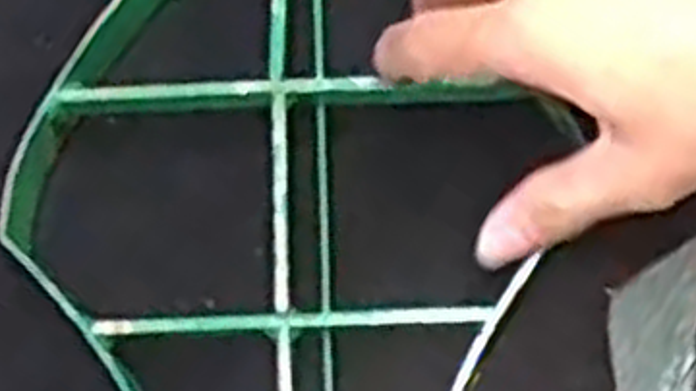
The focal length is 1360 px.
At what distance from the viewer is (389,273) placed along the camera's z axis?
0.586m

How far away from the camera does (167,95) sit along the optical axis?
495 millimetres

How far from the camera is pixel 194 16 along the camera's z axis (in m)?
0.536

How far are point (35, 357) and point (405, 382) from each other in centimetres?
15.1

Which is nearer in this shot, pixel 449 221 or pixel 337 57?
pixel 337 57

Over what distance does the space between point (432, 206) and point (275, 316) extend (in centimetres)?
13.6

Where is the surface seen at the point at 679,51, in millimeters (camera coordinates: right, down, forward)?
(94, -41, 383)

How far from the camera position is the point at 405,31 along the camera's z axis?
0.454m

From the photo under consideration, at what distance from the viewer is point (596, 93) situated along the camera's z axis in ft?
1.326

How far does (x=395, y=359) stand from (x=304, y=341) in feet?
0.105

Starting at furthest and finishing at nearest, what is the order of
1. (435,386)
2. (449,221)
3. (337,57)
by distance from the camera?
(449,221), (337,57), (435,386)

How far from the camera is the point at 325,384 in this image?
471mm

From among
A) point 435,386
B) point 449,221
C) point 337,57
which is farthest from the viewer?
point 449,221

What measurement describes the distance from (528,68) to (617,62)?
1.18 inches

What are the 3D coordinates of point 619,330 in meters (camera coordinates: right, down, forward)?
(0.098, 0.048, 0.485)

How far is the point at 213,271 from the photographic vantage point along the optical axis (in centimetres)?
51.0

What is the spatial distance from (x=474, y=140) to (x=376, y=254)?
65 mm

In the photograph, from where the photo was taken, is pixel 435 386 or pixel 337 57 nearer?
pixel 435 386

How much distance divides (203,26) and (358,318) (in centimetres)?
14.2

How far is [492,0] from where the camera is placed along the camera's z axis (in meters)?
0.425

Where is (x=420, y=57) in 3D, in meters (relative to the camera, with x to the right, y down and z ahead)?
(0.024, -0.045, 0.445)

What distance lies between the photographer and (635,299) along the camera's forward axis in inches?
19.13
